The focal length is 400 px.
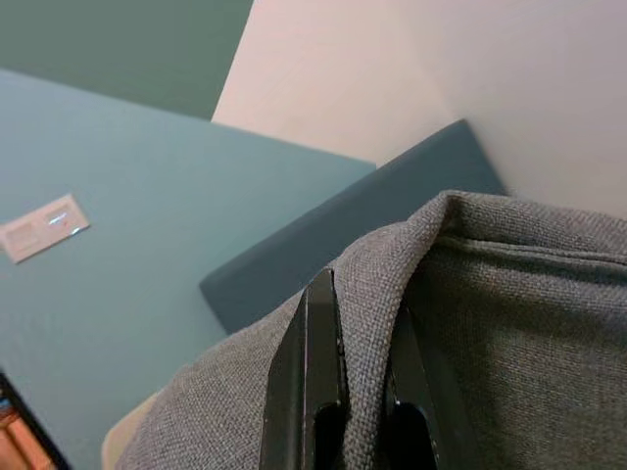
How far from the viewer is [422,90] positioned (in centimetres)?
92.0

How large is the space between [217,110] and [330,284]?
0.895 metres

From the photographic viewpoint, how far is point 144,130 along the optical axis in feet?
2.840

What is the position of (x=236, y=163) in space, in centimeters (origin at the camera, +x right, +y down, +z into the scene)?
(-17.7, -15.4, 90.7)

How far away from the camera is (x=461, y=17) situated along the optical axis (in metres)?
0.850

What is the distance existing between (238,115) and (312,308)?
896 millimetres

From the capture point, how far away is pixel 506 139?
35.82 inches

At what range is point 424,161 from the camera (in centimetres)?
91.7

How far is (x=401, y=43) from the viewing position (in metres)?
0.882

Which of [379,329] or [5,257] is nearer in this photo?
[379,329]

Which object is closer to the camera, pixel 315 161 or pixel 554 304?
pixel 554 304

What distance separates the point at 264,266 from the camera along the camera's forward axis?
861 mm

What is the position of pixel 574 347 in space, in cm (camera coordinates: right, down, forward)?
(5.9, 2.6, 8.9)

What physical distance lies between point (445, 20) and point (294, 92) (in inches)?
14.68

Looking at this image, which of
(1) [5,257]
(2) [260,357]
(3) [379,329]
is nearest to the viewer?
(3) [379,329]

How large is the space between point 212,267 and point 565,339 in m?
0.841

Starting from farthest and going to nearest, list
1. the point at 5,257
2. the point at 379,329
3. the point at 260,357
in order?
1. the point at 5,257
2. the point at 260,357
3. the point at 379,329

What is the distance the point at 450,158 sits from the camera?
3.060ft

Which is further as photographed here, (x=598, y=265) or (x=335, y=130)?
(x=335, y=130)

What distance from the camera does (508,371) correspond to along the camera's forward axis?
0.092m

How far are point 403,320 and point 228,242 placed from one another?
2.757 ft

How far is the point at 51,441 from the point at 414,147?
96.8 centimetres

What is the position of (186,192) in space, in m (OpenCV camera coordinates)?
(-0.281, -0.084, 0.875)
